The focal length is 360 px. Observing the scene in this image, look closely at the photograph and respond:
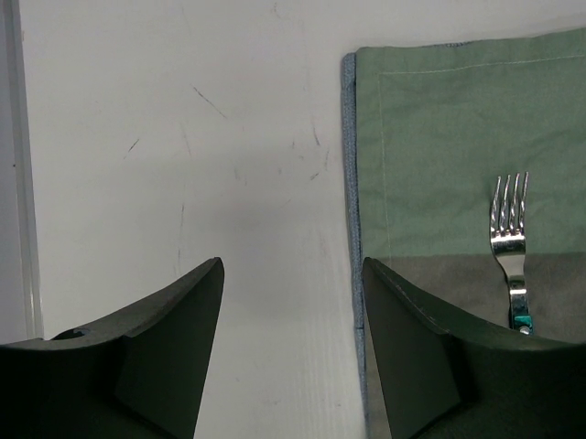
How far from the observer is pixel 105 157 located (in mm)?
316

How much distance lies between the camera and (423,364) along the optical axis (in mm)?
79

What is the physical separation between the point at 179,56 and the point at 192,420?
293mm

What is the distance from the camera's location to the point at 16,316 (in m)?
0.363

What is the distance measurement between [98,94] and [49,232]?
0.436ft

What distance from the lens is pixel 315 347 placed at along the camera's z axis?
0.933ft

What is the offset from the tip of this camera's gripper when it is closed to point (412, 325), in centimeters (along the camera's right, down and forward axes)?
(3.0, 0.7, -6.3)

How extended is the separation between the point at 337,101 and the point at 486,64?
0.363 ft

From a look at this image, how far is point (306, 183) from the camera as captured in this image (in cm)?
28.7

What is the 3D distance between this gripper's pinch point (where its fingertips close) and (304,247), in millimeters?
137

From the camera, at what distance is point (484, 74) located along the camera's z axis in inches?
10.20

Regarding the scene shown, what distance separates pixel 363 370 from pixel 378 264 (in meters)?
0.176

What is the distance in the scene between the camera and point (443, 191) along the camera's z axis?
0.265m

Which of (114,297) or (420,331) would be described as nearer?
(420,331)

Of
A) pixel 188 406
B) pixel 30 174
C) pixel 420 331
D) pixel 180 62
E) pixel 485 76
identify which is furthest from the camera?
pixel 30 174

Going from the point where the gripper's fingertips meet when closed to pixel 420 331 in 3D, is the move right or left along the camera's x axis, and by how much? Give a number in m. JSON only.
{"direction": "right", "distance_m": 0.030}

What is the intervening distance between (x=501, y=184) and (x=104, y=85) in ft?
1.110

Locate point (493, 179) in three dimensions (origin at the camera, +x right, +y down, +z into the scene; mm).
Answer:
(144, -33, 260)

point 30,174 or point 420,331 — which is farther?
point 30,174

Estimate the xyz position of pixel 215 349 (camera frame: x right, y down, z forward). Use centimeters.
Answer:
(-6.6, 10.4, 29.8)

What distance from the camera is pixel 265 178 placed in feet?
0.959

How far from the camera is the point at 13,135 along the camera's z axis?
0.368 metres

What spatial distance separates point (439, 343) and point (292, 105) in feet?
0.825

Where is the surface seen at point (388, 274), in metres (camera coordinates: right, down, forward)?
(0.031, 0.017, 0.120)

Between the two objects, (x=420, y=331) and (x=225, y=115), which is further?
(x=225, y=115)

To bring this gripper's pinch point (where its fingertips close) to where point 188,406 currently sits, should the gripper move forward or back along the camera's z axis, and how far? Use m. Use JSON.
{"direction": "back", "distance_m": 0.047}

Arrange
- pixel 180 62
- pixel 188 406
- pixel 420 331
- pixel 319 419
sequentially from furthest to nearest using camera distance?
pixel 180 62 → pixel 319 419 → pixel 188 406 → pixel 420 331
